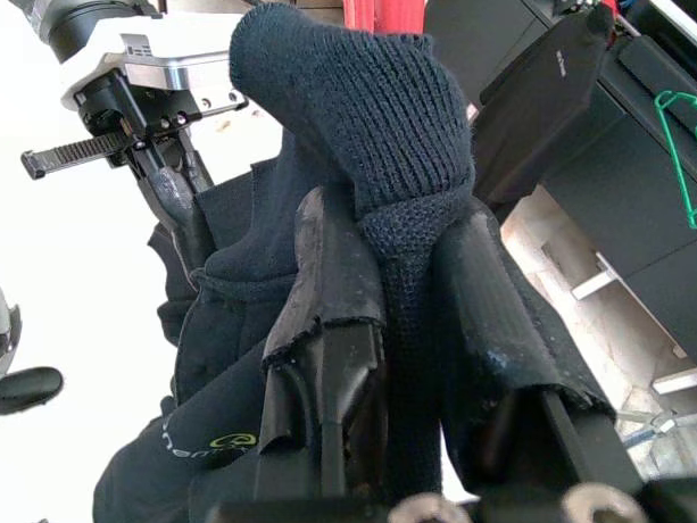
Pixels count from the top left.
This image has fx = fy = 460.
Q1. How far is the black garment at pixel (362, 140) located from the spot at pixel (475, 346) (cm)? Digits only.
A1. 3.4

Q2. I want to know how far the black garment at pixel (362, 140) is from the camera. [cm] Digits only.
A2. 6.9

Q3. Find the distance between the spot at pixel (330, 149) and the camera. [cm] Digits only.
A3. 7.6

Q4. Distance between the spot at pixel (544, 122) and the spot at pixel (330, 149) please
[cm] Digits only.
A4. 91.8

